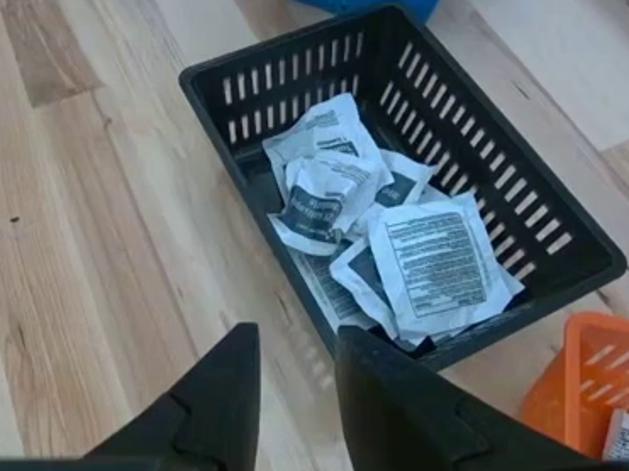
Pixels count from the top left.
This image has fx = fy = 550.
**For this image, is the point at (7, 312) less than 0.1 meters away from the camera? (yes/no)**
No.

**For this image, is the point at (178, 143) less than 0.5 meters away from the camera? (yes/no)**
Yes.

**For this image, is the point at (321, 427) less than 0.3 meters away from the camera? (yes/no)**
Yes.

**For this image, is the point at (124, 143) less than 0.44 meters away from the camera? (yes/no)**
Yes.

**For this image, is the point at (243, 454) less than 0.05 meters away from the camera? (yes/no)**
No.

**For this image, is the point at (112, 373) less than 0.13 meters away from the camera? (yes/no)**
No.

